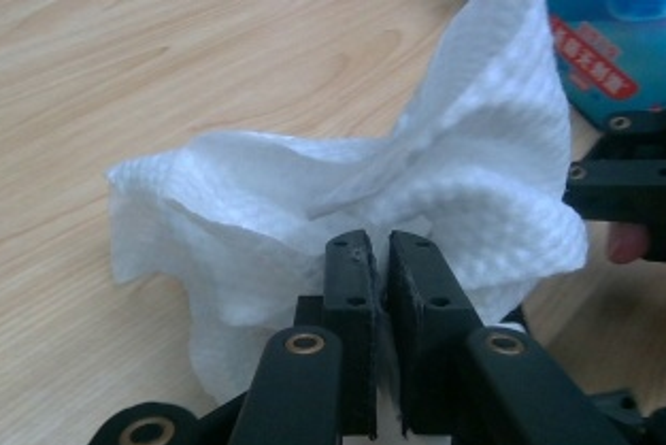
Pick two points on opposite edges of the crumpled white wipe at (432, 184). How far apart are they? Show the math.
Physical size ≈ 11.5 cm
Opposite edges: (190, 297), (567, 122)
Apparent size = sqrt((567 - 190)^2 + (297 - 122)^2) = 416 px
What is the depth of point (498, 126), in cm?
10.3
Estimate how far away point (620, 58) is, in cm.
21.8
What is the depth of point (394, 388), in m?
0.090
